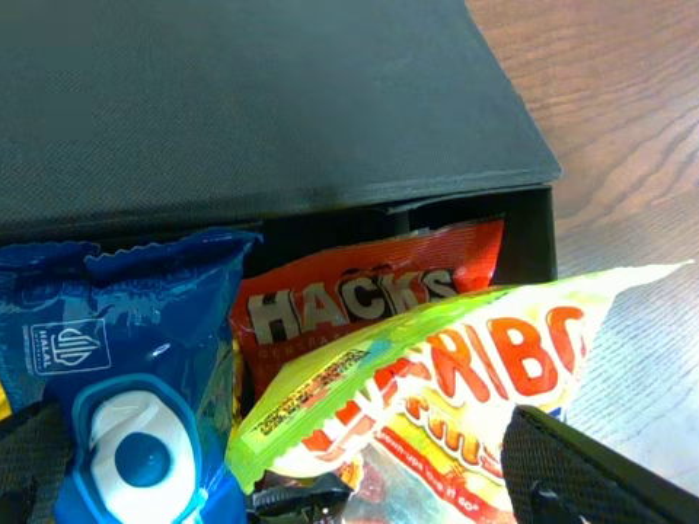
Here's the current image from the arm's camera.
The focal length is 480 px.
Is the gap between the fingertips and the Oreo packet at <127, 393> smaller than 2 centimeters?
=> No
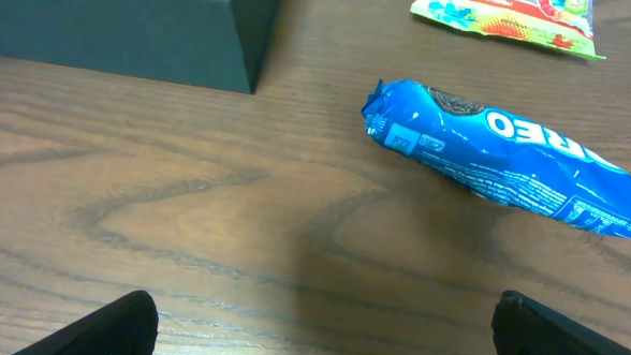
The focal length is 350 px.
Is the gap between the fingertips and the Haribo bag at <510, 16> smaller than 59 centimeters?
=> Yes
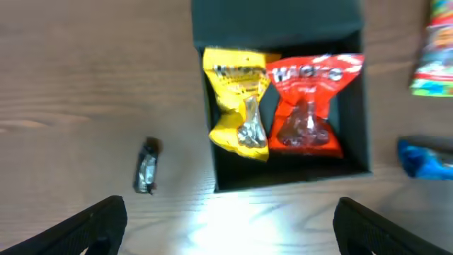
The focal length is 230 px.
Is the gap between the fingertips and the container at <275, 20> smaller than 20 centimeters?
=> No
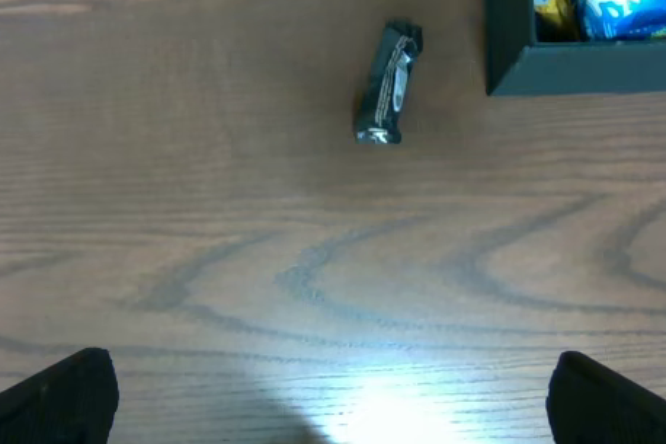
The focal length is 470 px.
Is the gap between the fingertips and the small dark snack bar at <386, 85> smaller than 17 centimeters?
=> No
